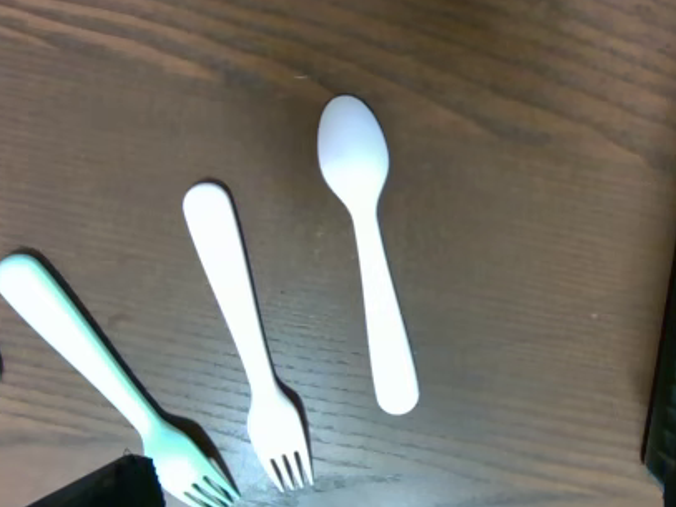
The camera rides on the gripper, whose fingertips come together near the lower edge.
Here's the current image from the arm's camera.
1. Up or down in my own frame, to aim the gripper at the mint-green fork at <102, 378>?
down
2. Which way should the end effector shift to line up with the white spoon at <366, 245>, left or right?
left
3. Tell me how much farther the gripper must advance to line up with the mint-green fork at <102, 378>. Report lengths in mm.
146
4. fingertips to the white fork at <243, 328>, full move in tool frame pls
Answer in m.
left: 0.080; down: 0.061; forward: 0.164
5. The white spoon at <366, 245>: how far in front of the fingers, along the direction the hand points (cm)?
18.5
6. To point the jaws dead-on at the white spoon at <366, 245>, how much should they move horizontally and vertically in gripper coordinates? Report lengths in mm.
left: 19; down: 25
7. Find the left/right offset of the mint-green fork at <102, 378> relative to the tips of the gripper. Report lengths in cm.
left: 14.8
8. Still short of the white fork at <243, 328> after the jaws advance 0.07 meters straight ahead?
yes
